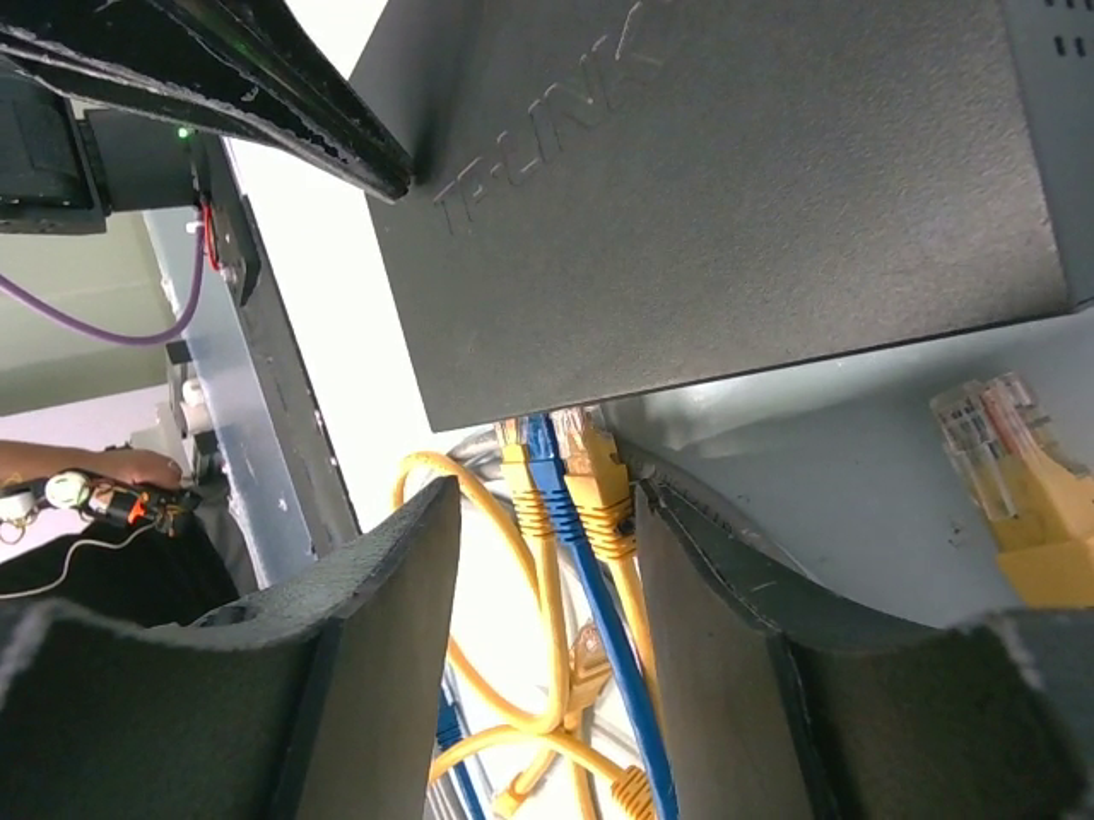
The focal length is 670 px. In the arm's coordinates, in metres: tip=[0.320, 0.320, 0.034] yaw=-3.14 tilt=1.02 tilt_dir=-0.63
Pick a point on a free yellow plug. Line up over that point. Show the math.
Free yellow plug: pixel (1009, 463)
Going straight down, the gripper lands at: (594, 474)
Error right in the picture ≈ 0.079 m
Error up in the picture ≈ 0.029 m
Picture right, in the arm's axes = (cos(yaw), sin(yaw)) = (cos(-3.14), sin(-3.14)) = (-1.000, -0.002)
Picture up, in the arm's axes = (-sin(yaw), cos(yaw)) = (0.002, -1.000)
Move = error right × picture right + error up × picture up = 0.079 × (-1.000, -0.002) + 0.029 × (0.002, -1.000) = (-0.079, -0.029) m
New position = tip + move = (0.320, 0.320) + (-0.079, -0.029) = (0.241, 0.291) m
Length of the move = √((-0.079)² + (-0.029)²) = 0.084 m
Already lined up (within 0.02 m)? 0.084 ≥ 0.02, so no
